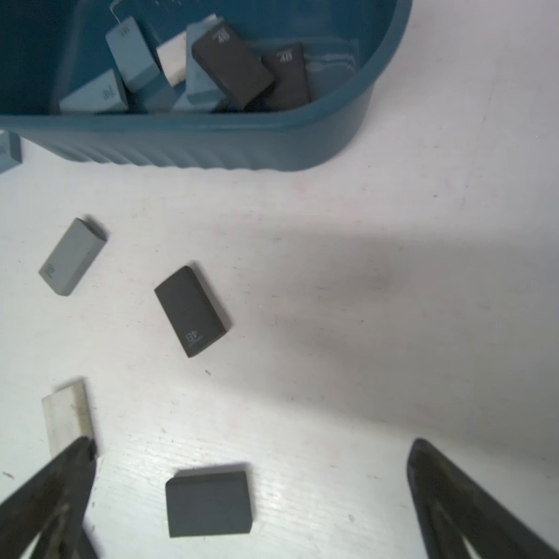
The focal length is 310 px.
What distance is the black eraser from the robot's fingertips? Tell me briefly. 0.093 meters away.
